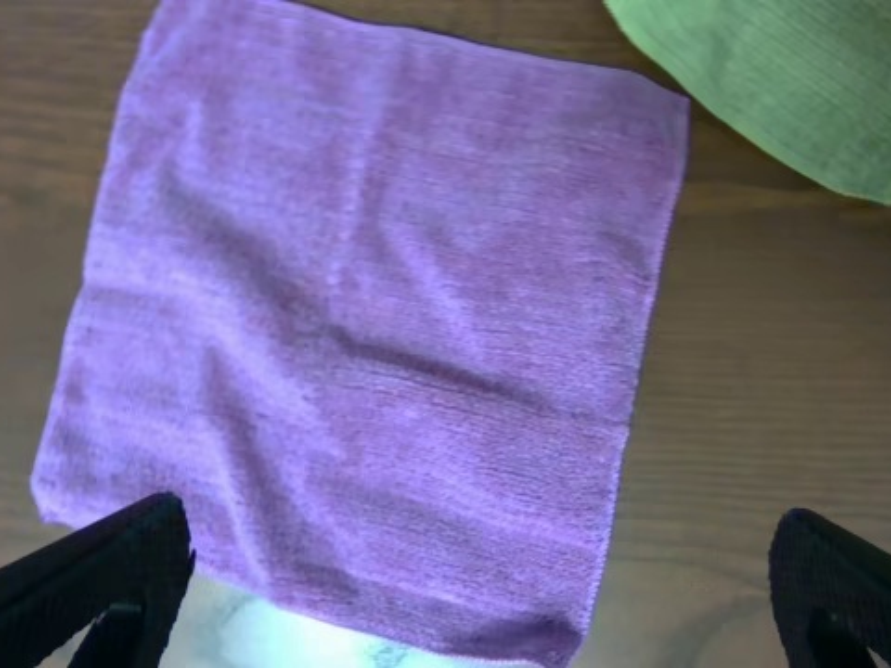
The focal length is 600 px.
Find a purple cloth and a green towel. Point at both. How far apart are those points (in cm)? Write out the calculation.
Purple cloth: at (353, 351), depth: about 30.1 cm
Green towel: at (851, 82), depth: about 26.7 cm
Offset across the image: about 25.9 cm
Depth offset = 30.1 - 26.7 = 3.4 cm
Distance = sqrt(offset across the image^2 + depth offset^2) = sqrt(25.9^2 + 3.4^2) = 26.1 cm
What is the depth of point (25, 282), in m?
0.322
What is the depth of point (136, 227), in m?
0.314
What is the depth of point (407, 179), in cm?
30.2
